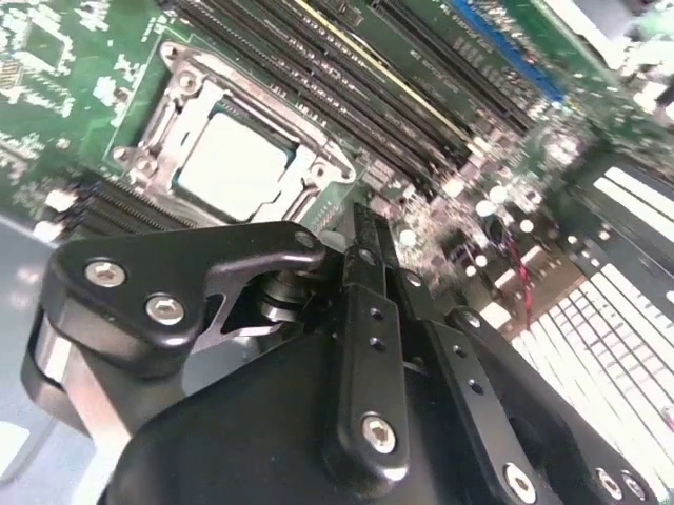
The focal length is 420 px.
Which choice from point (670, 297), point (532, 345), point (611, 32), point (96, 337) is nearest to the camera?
point (96, 337)

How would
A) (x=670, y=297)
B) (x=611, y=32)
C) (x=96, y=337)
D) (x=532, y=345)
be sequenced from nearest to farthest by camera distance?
(x=96, y=337), (x=611, y=32), (x=670, y=297), (x=532, y=345)

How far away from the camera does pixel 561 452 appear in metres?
0.08

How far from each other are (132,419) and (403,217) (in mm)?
180

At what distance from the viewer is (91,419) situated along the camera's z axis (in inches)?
2.69

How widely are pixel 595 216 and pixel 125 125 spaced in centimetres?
23.3

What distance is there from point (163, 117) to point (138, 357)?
0.15 m

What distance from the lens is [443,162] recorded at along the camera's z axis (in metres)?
0.20

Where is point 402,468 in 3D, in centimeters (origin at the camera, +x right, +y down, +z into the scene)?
(1.0, 3.1, 5.9)

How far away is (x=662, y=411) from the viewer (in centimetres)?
14.7

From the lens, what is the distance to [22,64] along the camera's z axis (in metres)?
0.18

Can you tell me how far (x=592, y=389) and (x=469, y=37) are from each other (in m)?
0.16

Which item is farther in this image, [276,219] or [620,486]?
[276,219]

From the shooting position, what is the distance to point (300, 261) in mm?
107

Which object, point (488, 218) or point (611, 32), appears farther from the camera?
point (488, 218)

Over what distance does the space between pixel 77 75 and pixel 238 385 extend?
0.603 feet

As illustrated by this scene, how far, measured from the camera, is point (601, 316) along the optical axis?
18.6 centimetres

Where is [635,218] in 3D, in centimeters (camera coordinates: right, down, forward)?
(12.6, -1.3, 17.3)

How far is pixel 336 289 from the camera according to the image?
11.2cm

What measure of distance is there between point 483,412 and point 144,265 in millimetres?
68

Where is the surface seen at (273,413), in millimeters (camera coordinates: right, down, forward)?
(-10, 26, 66)

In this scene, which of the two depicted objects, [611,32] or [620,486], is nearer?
[620,486]

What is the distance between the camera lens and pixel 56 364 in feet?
0.24
